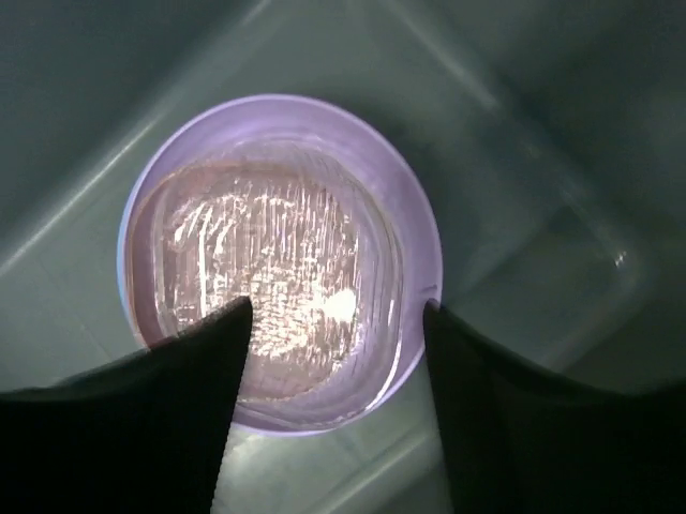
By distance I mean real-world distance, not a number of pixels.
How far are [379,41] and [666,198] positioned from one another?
7.40 inches

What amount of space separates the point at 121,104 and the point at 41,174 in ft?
0.234

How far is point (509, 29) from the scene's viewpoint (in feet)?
0.680

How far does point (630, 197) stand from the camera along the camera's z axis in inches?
8.83

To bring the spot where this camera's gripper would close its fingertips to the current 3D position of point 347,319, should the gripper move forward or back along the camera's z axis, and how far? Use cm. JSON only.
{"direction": "forward", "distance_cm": 10.0}

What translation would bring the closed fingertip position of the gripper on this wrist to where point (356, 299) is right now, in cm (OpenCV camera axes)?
(0.8, 0.7, 9.8)

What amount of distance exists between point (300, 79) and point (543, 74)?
0.151 m

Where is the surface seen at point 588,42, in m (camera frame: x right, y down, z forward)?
(0.098, -0.088, 0.173)

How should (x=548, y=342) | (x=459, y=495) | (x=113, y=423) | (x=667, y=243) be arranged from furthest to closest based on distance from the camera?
(x=548, y=342)
(x=667, y=243)
(x=459, y=495)
(x=113, y=423)

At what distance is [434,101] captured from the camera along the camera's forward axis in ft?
0.878

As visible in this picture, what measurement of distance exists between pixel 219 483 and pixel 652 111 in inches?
13.23

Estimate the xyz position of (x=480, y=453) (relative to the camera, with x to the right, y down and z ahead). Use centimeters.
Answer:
(2.5, 3.9, 8.2)

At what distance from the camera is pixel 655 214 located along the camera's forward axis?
216 mm

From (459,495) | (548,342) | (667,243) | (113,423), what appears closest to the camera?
(113,423)

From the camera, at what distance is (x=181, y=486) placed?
0.091m

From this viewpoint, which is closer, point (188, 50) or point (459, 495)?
point (459, 495)

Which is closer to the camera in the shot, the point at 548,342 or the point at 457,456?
the point at 457,456

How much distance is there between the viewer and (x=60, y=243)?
31.0cm

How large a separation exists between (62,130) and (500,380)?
294mm

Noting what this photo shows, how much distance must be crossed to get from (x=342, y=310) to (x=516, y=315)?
0.110 m

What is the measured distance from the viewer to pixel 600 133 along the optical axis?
208 mm

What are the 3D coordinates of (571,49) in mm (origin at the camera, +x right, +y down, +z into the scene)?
(97, -90, 183)

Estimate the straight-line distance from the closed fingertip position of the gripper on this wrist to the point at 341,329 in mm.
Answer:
105

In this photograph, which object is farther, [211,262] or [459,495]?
[211,262]

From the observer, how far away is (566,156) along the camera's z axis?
0.813 feet

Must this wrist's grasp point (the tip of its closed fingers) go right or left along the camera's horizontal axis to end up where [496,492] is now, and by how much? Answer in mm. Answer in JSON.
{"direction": "right", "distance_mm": 31}

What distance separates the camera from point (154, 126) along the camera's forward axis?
297 millimetres
